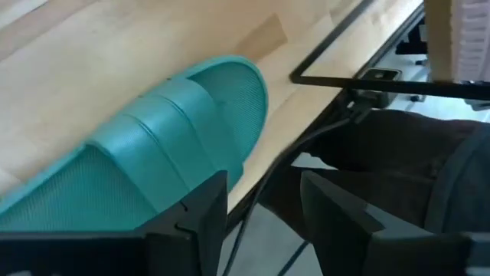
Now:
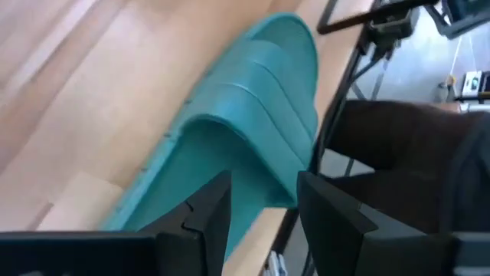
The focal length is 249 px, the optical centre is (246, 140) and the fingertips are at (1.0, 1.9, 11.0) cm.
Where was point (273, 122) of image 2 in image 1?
[176, 173]
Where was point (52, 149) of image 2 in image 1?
out of view
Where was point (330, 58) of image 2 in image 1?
[297, 107]
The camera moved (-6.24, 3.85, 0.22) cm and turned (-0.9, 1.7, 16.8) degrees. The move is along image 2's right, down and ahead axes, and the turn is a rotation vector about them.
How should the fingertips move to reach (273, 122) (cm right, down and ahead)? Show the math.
Match in image 1: (176, 173)
Lens distortion: small
Without the rotation = (176, 173) rotated by (0.9, -1.7, -16.8) degrees = (180, 189)
Shift in x = 180 − 273 = -93 px
Pixels from centre = 180 − 246 = -66 px
Depth = (focal length × move right − pixels from centre × move ahead) / shift = (249 × (-6.24) − (-66) × 0.22) / (-93) = (-1553.76 − (-14.52)) / (-93) = -1539.24 / (-93) = 16.6 cm
Right of the camera = (x − centre x) × depth / focal length = (273 − 246) × 16.6 / 249 = 1.8 cm
Down from the camera = (y − centre y) × depth / focal length = (122 − 140) × 16.6 / 249 = -1.2 cm
Offset = (right, down, depth) − fingertips = (1.8, -1.2, 16.6) − (1.0, 1.9, 11.0) = (0.8, -3.1, 5.6) cm
Between the fingers? no
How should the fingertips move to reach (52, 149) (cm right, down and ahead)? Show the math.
Match in image 1: out of view, so can't triangulate
Estimated depth ≈ 13.5 cm
Right of the camera ≈ -10.7 cm
Down from the camera ≈ 0.5 cm
Offset = (right, down, depth) − fingertips = (-10.7, 0.5, 13.5) − (1.0, 1.9, 11.0) = (-11.7, -1.4, 2.5) cm
Between the fingers? no
